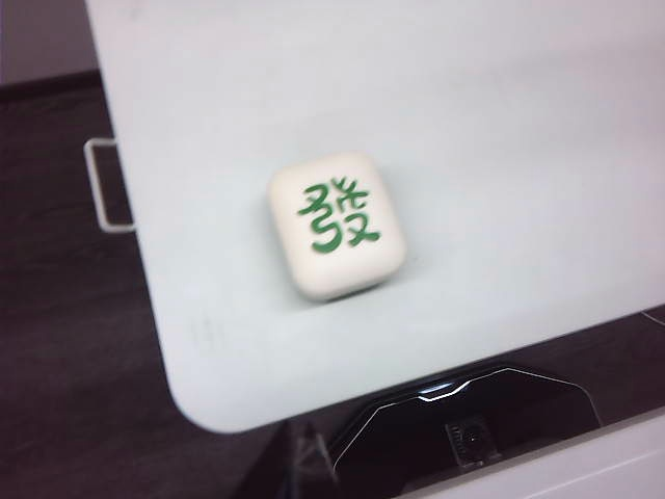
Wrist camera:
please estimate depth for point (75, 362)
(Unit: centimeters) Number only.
102.3
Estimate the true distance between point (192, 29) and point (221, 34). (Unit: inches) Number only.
1.0
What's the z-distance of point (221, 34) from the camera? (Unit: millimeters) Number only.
427
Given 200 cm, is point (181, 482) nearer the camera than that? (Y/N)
Y
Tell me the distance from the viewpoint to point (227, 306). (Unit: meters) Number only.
0.368
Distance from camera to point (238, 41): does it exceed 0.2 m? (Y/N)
Y
